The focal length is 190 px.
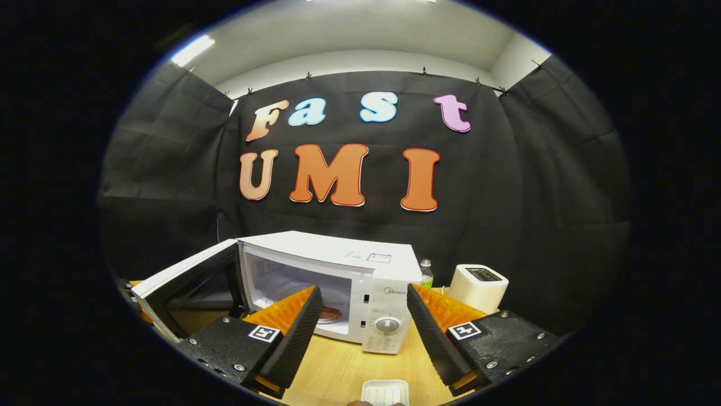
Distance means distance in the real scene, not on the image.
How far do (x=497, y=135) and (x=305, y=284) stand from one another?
1148 mm

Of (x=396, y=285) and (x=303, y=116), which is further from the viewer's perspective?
(x=303, y=116)

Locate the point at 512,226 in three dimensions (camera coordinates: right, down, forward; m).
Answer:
(0.712, 0.104, 0.614)

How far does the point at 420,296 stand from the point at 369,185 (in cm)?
63.9

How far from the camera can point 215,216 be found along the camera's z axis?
767mm

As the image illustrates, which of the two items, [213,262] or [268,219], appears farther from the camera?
[268,219]

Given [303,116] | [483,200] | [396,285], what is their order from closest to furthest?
[396,285] → [483,200] → [303,116]

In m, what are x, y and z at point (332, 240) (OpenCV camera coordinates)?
(-0.086, 0.113, 0.519)

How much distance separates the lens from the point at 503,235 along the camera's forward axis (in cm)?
62.5

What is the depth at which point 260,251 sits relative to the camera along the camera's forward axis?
33.0 centimetres

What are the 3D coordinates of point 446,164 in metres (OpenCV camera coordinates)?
(0.364, -0.204, 0.691)

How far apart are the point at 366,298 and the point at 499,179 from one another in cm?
79.8

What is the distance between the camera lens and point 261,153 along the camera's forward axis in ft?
2.596

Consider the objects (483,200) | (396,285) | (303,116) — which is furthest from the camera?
(303,116)

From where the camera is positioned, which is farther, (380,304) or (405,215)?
(405,215)

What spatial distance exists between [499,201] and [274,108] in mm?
1283

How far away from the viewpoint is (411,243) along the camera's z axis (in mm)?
703

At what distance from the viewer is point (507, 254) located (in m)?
0.612

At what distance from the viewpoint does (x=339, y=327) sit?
1.068 feet

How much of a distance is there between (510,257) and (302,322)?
934mm

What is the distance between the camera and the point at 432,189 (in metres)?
0.698

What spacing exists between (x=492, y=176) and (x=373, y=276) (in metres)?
0.750

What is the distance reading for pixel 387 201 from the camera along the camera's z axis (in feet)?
2.372
